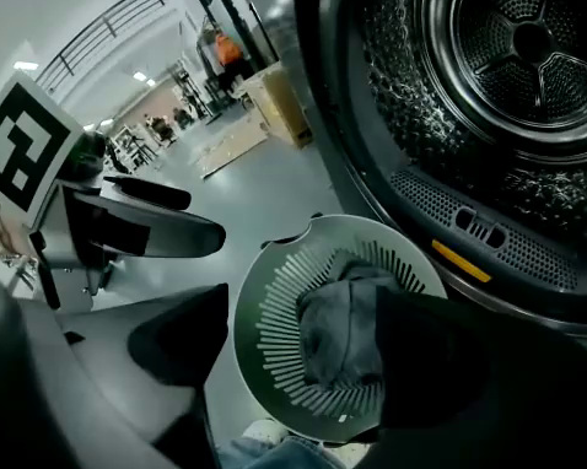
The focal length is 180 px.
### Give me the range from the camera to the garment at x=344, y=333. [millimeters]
about 344 mm

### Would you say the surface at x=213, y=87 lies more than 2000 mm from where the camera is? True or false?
true

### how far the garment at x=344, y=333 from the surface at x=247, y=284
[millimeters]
about 209 mm

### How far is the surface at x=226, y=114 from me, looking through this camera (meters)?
about 2.703 m

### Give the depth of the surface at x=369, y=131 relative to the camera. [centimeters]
about 21.9 cm

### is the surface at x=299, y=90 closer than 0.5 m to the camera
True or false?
true

